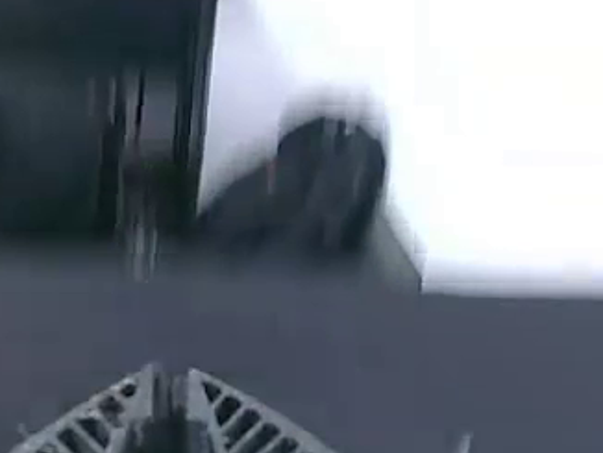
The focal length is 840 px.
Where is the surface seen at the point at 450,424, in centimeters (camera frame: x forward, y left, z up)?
(43.5, -7.5, -10.1)

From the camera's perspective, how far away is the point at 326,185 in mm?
1102

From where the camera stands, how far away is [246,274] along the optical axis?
1.763ft

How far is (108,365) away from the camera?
444 millimetres

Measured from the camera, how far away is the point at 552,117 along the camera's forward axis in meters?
0.98

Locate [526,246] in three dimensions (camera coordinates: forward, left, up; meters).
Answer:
(1.028, -0.265, -0.025)

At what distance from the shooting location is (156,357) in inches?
17.91

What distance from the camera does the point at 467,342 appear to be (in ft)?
1.64

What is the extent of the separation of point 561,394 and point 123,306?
251 millimetres

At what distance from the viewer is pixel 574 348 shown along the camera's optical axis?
506 mm

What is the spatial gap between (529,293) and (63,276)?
0.974ft

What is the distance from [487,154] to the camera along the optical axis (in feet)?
3.51

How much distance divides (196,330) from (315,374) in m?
0.07

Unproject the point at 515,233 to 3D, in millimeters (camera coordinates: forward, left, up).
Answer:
(1040, -256, -9)

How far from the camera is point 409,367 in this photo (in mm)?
474

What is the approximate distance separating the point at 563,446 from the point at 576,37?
621 mm
